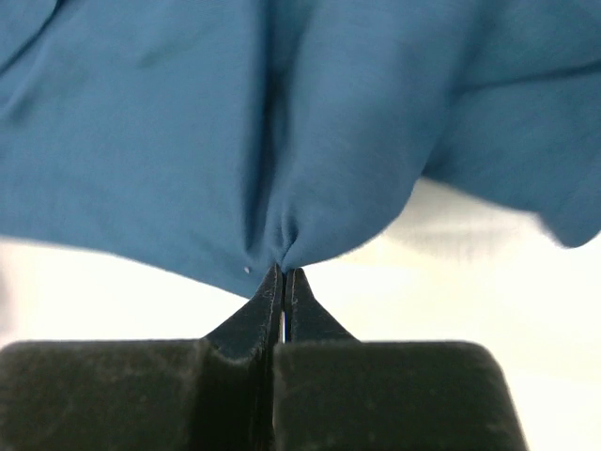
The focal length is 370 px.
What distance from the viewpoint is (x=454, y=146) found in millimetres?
173

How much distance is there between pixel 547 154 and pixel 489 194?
0.092ft

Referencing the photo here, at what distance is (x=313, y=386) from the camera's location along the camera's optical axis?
0.03m

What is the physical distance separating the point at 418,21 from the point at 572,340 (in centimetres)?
16.5

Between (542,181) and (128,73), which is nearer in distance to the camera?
(542,181)

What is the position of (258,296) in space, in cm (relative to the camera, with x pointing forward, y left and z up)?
(11.2, 1.3, -2.1)

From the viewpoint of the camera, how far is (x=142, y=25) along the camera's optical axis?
0.722 ft

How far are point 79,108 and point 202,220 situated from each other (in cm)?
12.9

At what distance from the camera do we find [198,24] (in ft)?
0.67

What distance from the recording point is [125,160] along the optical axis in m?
0.26

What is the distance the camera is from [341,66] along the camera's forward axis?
0.16m

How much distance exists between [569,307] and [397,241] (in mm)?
86

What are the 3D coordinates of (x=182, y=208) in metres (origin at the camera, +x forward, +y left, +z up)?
(0.244, 0.080, 0.013)

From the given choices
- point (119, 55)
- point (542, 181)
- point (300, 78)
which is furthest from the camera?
point (119, 55)

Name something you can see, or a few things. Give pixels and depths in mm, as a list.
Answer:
- cloth (283, 141): 199 mm

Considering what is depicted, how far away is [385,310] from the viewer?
0.21 m

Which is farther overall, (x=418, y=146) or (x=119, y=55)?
(x=119, y=55)

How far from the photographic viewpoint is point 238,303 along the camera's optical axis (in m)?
0.26
